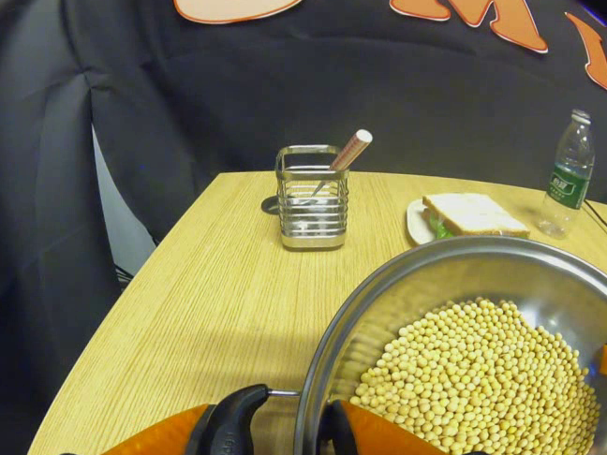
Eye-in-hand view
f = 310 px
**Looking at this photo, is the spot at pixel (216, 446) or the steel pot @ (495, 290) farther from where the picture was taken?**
The steel pot @ (495, 290)

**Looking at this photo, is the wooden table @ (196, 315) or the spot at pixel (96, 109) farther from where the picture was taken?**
The spot at pixel (96, 109)

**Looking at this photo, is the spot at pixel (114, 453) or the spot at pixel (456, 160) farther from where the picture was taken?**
The spot at pixel (456, 160)

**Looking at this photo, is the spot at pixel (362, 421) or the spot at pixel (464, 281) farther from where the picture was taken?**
The spot at pixel (464, 281)

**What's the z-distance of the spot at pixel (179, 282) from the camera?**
26.2 centimetres

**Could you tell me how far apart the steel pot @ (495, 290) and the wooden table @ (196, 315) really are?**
24.8 centimetres

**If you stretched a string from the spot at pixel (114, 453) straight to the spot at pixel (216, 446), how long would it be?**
4.1 centimetres

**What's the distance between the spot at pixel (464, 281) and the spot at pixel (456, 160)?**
37.6 centimetres

